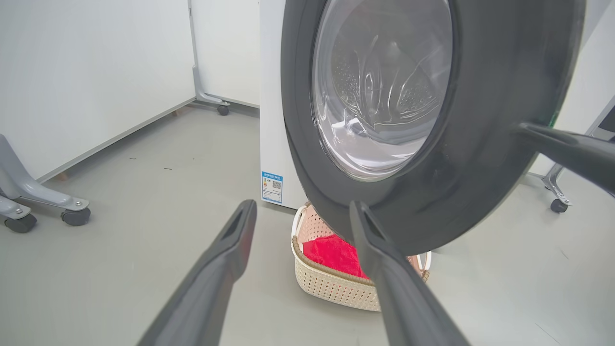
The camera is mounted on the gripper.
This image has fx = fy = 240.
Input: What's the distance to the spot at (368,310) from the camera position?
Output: roughly 20.7 inches
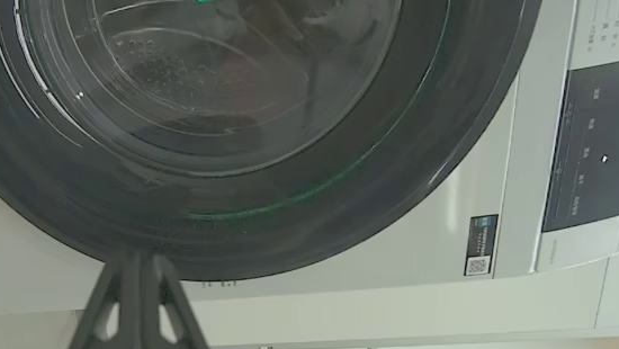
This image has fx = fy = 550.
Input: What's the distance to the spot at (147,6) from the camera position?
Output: roughly 18.4 inches
